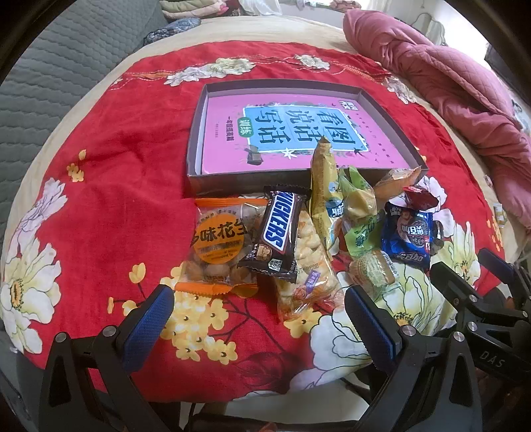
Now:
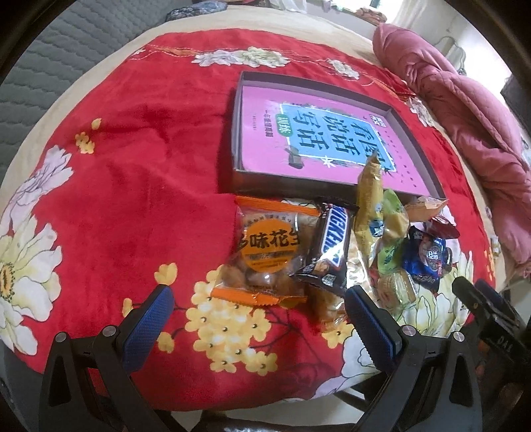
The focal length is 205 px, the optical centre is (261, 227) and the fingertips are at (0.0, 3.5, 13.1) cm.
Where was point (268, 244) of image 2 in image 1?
[215, 237]
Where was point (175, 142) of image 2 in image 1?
[149, 160]
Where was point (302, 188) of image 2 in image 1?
[262, 182]
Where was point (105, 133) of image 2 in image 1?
[91, 161]
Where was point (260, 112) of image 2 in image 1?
[223, 119]
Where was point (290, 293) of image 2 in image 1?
[241, 281]
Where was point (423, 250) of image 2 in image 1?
[403, 226]
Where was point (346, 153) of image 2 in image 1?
[309, 141]
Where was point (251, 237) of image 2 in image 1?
[202, 232]
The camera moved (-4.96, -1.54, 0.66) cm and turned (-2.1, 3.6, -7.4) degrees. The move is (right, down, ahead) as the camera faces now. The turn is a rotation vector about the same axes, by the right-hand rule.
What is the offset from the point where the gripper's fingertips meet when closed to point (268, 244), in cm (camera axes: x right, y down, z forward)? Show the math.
In image 1: (215, 237)
Lens distortion: small
Without the rotation = (215, 237) rotated by (2.1, -3.6, 7.4) degrees = (201, 223)
Disparity in x = 201 - 268 = -67 px
Pixels from centre = 201 - 261 = -60 px
Depth = (focal length * move right - pixels from centre * move ahead) / disparity = (205 * (-4.96) - (-60) * 0.66) / (-67) = (-1016.8 - (-39.6)) / (-67) = -977.2 / (-67) = 14.6 cm
Right of the camera = (x - centre x) * depth / focal length = (268 - 261) * 14.6 / 205 = 0.5 cm
Down from the camera = (y - centre y) * depth / focal length = (244 - 227) * 14.6 / 205 = 1.2 cm
From the fingertips = (right, down, depth) - fingertips = (0.5, 1.2, 14.6) - (0.0, 3.5, 13.1) = (0.5, -2.3, 1.5) cm
Is that point where the fingertips would close? no
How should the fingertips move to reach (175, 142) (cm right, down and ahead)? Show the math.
In image 1: (149, 160)
Lens distortion: too large to triangulate
Estimated depth ≈ 20.9 cm
Right of the camera ≈ -10.0 cm
Down from the camera ≈ -9.9 cm
From the fingertips = (right, down, depth) - fingertips = (-10.0, -9.9, 20.9) - (0.0, 3.5, 13.1) = (-10.0, -13.4, 7.8) cm
Is that point where the fingertips would close? no
